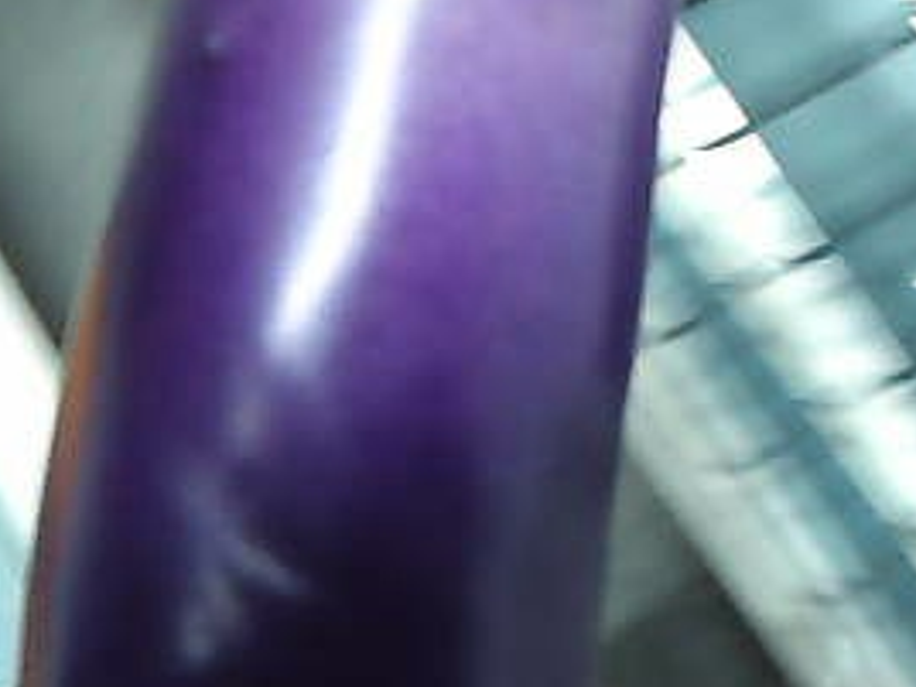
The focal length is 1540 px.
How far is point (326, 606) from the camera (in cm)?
7.8
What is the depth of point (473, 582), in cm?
8.0
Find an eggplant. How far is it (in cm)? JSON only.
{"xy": [346, 408], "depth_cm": 7.9}
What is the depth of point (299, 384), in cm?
7.9
